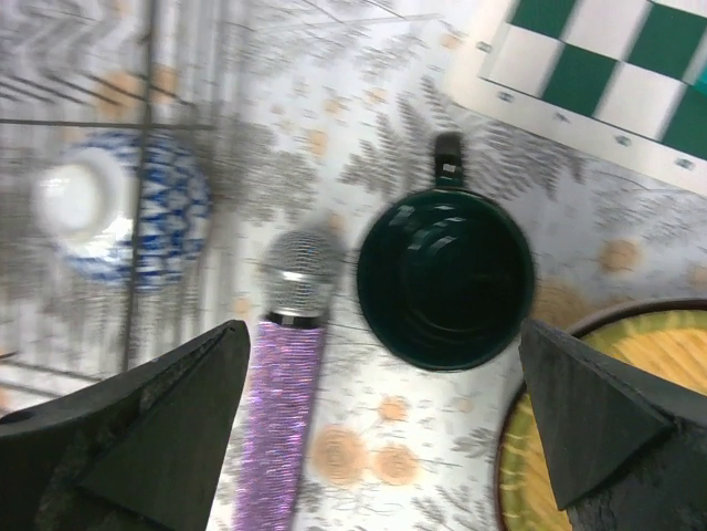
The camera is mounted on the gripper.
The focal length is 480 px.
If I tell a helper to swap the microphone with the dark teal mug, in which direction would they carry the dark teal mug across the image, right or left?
left
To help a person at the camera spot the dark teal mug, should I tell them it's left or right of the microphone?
right
